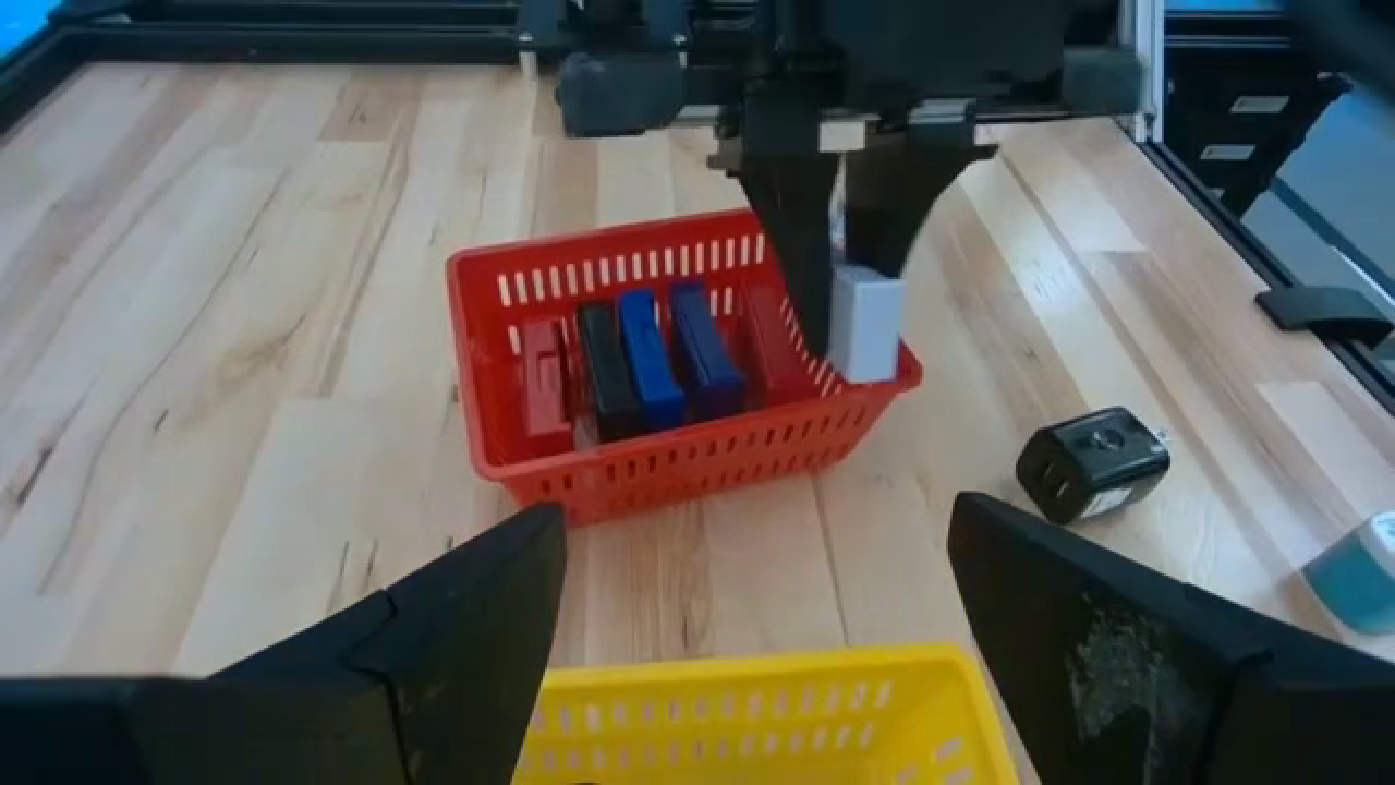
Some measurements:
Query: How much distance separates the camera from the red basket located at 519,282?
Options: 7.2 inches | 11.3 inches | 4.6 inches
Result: 11.3 inches
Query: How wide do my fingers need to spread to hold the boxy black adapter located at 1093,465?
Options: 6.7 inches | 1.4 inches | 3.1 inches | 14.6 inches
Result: 1.4 inches
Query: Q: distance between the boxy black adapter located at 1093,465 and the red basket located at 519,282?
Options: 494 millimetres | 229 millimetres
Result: 229 millimetres
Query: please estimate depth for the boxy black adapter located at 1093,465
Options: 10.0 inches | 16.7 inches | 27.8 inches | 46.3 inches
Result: 10.0 inches
